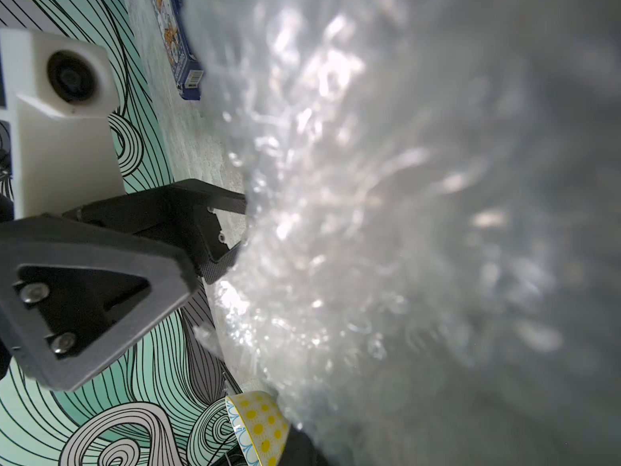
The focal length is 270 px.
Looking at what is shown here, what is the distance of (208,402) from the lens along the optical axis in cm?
68.5

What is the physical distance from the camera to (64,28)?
0.429 m

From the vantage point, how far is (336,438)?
6.4cm

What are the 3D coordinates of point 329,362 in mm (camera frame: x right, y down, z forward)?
(7, 42, 92)

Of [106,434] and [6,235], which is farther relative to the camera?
[106,434]

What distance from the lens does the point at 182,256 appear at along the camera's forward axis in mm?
99

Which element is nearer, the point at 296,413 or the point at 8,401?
the point at 296,413

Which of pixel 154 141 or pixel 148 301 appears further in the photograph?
pixel 154 141

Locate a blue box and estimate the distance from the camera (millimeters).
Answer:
(185, 57), 224 millimeters

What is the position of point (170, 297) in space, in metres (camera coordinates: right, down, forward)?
(-0.052, 0.022, 0.101)

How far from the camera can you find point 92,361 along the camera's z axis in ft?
0.359

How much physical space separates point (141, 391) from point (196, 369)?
0.111 m

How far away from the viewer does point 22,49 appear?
0.113m

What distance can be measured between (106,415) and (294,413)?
0.687 m

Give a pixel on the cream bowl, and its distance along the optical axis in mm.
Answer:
(259, 430), 292 mm

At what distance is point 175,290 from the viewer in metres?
0.100

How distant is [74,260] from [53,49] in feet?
0.295

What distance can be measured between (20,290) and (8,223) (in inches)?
0.92

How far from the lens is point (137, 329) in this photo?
10.7 cm
